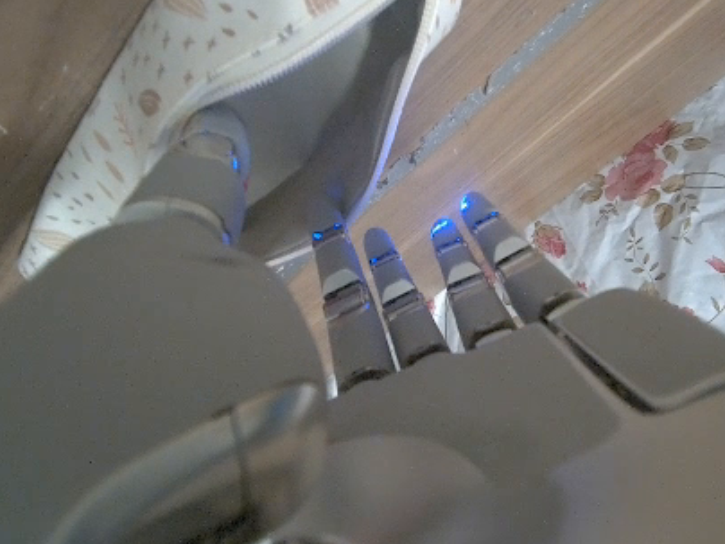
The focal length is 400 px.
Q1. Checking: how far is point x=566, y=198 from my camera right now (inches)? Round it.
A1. Estimated at 17 in.

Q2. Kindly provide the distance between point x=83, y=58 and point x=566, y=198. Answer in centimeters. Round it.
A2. About 44 cm apart.

